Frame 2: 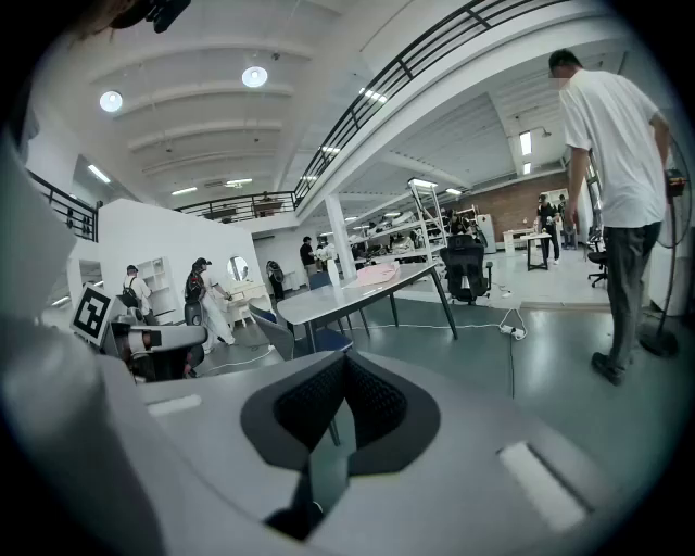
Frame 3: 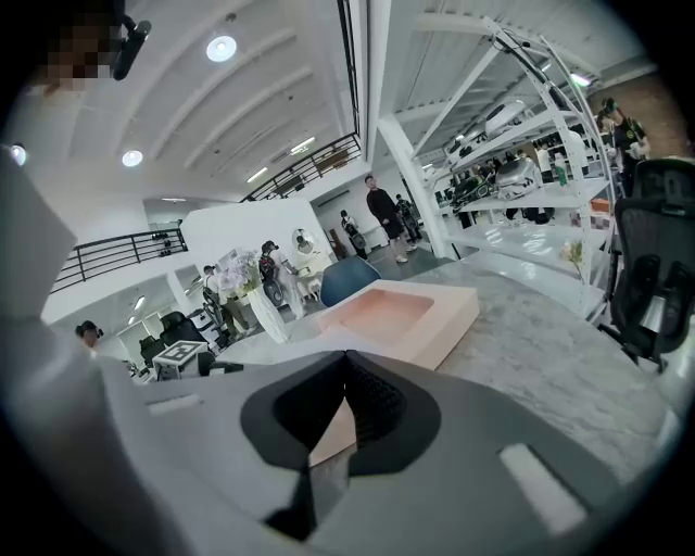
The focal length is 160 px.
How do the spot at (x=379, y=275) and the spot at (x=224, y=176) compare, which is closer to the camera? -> the spot at (x=379, y=275)
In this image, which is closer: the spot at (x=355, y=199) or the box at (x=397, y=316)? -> the box at (x=397, y=316)
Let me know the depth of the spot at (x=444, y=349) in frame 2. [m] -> 1.2 metres
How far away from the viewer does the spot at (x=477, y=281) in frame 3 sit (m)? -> 0.3 metres
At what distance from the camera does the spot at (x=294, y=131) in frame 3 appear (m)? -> 5.4 metres
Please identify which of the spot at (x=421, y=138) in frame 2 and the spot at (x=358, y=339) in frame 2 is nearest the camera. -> the spot at (x=358, y=339) in frame 2
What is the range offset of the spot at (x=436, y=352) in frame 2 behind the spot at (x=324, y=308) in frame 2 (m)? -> 0.4 metres
